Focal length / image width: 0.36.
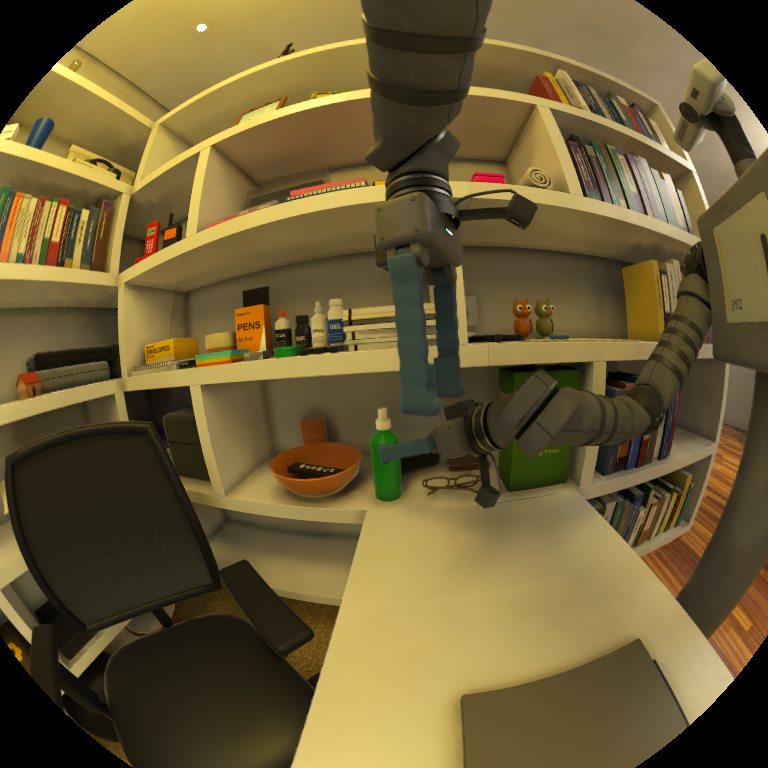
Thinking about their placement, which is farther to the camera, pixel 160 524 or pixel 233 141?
pixel 233 141

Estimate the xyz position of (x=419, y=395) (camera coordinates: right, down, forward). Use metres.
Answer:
(0.027, 0.009, 0.206)

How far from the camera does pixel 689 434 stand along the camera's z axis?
53.8cm

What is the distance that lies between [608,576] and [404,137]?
57.9cm

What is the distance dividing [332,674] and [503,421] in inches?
13.59

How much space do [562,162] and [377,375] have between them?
2.450 ft

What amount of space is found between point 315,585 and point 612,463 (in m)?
0.872

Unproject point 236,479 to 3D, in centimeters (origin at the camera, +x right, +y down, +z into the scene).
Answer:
(-39.3, 25.5, 63.5)

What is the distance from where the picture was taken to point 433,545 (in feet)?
1.341

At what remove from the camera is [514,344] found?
458 mm

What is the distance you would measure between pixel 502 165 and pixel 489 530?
40.16 inches

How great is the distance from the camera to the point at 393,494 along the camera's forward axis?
560 mm

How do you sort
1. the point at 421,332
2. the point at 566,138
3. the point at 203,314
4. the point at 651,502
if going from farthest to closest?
the point at 203,314, the point at 651,502, the point at 566,138, the point at 421,332

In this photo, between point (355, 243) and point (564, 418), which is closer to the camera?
point (564, 418)

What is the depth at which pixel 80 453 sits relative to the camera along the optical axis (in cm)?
30.2

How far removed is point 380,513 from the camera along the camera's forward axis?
521 mm

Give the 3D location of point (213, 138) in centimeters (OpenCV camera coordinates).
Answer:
(-46.2, -66.5, 43.1)

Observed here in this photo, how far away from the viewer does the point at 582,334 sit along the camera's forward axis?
2.327 feet

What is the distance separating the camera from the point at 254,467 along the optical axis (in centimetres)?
73.2

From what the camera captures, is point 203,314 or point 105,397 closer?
point 105,397

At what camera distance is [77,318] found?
0.520 meters

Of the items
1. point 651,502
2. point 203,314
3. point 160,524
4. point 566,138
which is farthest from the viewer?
point 203,314

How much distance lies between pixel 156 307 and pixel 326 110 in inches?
30.54
